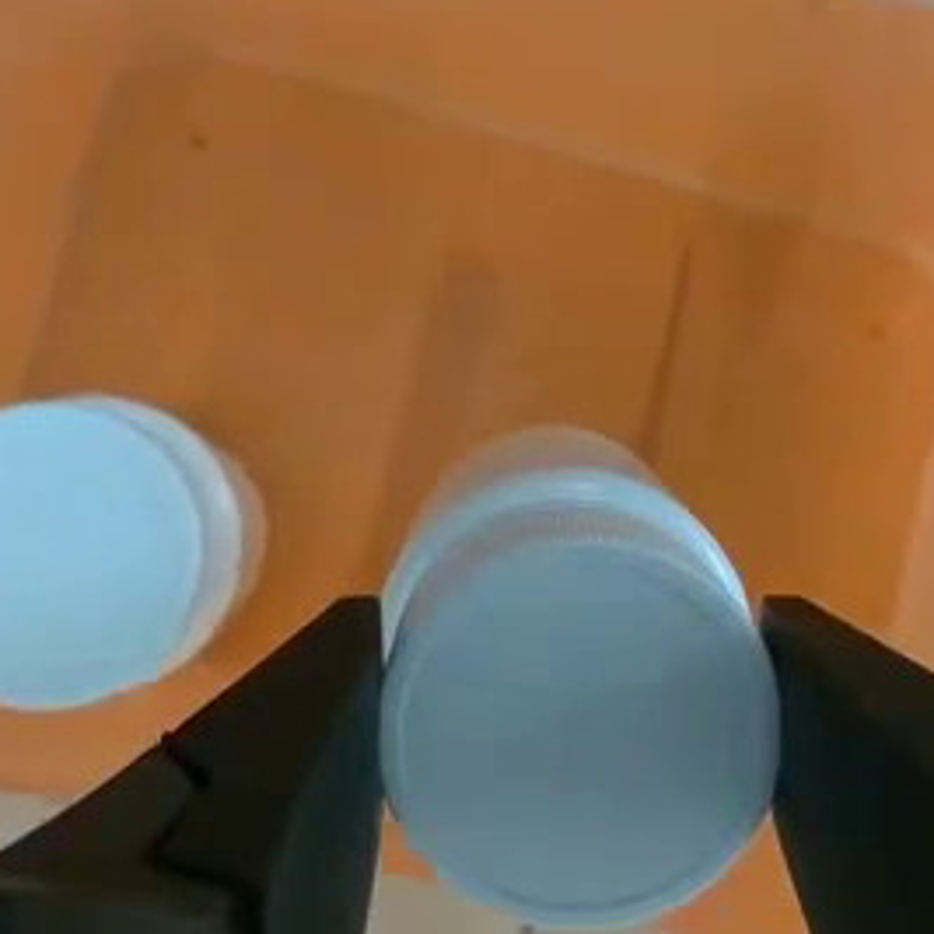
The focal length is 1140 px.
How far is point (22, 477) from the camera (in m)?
0.130
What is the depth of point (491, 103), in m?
0.212
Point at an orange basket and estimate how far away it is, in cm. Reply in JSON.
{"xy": [379, 159], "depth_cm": 20.9}
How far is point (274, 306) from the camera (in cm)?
20.6
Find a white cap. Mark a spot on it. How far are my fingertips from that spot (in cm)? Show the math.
Where the fingertips would meet: pixel (598, 666), depth ≈ 10.9 cm
White cap: pixel (47, 526), depth ≈ 13.0 cm
Forward = object depth - fingertip depth = 13.0 - 10.9 = 2.1 cm
Right of the fingertips ≈ -6.1 cm
Down from the fingertips ≈ -1.2 cm
Total distance = sqrt(forward^2 + right^2 + down^2) = sqrt(2.1^2 + (-6.1)^2 + (-1.2)^2) = 6.6 cm
